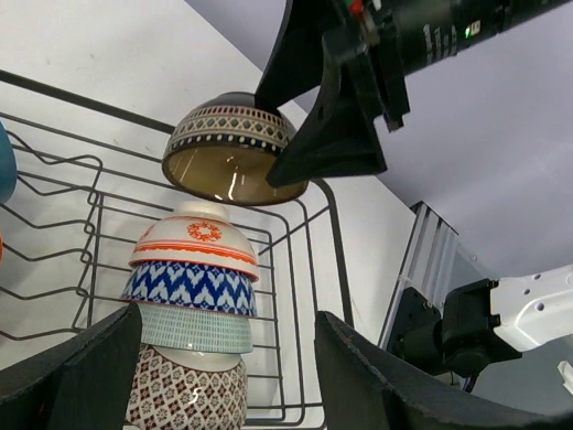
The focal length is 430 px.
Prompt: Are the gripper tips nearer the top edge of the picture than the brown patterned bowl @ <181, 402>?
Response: yes

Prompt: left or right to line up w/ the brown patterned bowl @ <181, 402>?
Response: left

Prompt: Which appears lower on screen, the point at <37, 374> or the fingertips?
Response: the point at <37, 374>

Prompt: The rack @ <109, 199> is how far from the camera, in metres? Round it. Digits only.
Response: 0.44

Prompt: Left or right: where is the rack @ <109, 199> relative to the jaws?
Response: left

